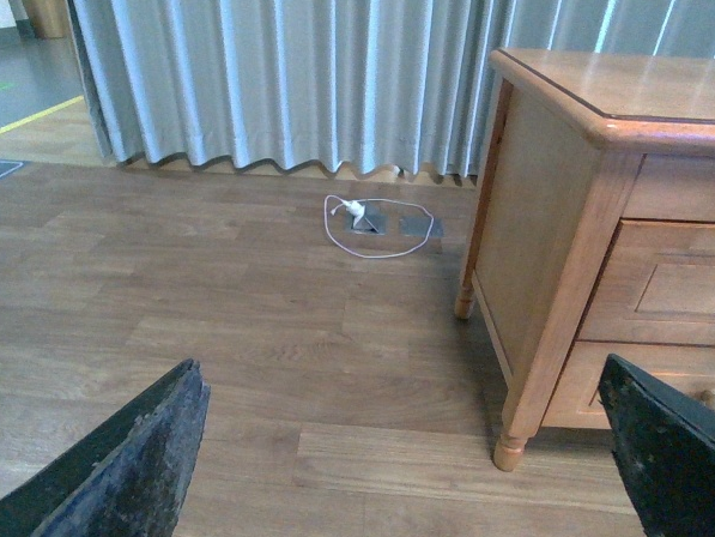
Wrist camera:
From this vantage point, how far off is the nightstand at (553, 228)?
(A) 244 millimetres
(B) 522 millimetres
B
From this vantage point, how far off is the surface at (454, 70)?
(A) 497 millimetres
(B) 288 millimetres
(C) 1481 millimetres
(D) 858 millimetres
C
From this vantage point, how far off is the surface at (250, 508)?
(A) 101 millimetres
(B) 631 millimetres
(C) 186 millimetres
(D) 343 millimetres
B
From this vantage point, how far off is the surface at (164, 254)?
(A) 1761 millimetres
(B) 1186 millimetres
B
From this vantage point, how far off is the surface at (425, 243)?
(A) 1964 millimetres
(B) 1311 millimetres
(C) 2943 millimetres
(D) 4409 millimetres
B
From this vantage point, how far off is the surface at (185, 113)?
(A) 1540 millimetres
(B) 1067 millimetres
A
